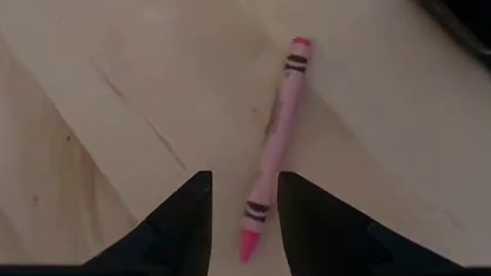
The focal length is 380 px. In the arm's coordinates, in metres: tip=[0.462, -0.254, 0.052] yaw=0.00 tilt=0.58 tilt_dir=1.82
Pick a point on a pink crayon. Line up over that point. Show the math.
Pink crayon: pixel (260, 198)
Where the gripper would land: (261, 195)
Gap right in the image: about 0.000 m
Gap up in the image: about -0.001 m
Image right, in the arm's axes = (cos(yaw), sin(yaw)) = (cos(0.00), sin(0.00)) = (1.000, 0.000)
Image up, in the arm's axes = (-sin(yaw), cos(yaw)) = (0.000, 1.000)
Move = gap right * image right + gap up * image up = 0.000 * (1.000, 0.000) + (-0.001) * (0.000, 1.000) = (0.000, -0.001) m
New position = tip + move = (0.462, -0.254) + (0.000, -0.001) = (0.462, -0.255) m
Distance to move = sqrt(0.000^2 + (-0.001)^2) = 0.001 m
Lined up before moving (within 0.02 m)? 0.001 < 0.02, so yes
